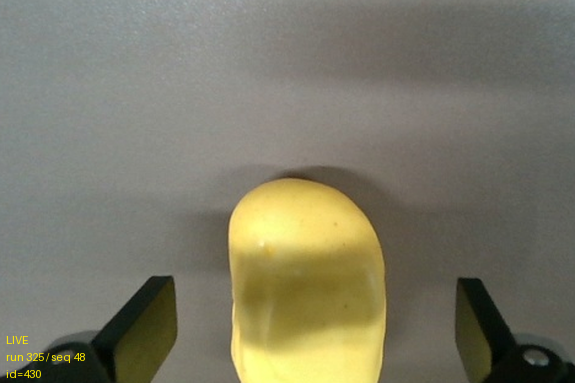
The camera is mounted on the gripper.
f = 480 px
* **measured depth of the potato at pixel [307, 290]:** 15.1 cm
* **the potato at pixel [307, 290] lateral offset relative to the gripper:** Left 0.2 cm
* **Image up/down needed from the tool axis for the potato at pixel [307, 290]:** Up
